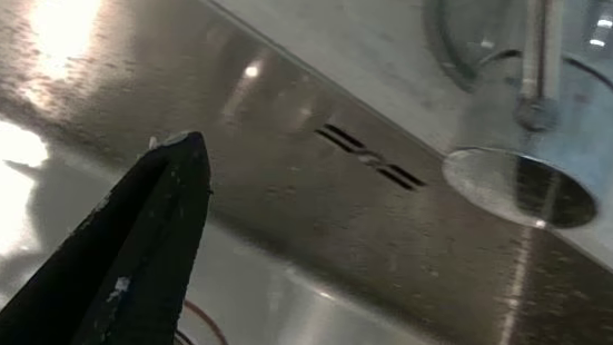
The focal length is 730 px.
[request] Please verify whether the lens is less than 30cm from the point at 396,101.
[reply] yes
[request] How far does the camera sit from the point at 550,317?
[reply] 38.8cm
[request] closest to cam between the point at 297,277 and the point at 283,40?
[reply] the point at 283,40
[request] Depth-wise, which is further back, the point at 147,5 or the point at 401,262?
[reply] the point at 401,262
